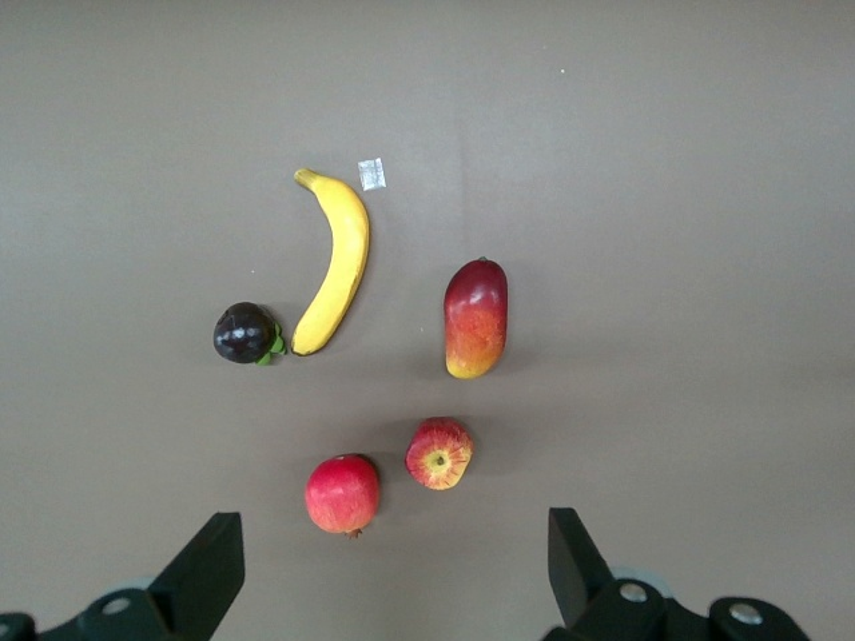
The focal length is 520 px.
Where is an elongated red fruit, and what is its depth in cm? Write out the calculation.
Location: (476, 294)
Edges: (475, 261), (475, 377)
Apparent size = 377 - 261 = 116 px
True size: about 11.6 cm
Depth = focal length * true size / apparent size = 520 * 11.6 / 116 = 52.0 cm
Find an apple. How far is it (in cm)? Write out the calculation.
Location: (437, 457)
Edges: (423, 485), (455, 420)
Apparent size = sqrt((455 - 423)^2 + (485 - 420)^2) = 72 px
True size: about 7.4 cm
Depth = focal length * true size / apparent size = 520 * 7.4 / 72 = 53.4 cm
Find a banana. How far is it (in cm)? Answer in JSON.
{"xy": [342, 207], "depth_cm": 51.2}
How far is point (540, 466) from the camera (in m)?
0.58
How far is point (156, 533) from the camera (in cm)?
60.3
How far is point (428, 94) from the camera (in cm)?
52.1
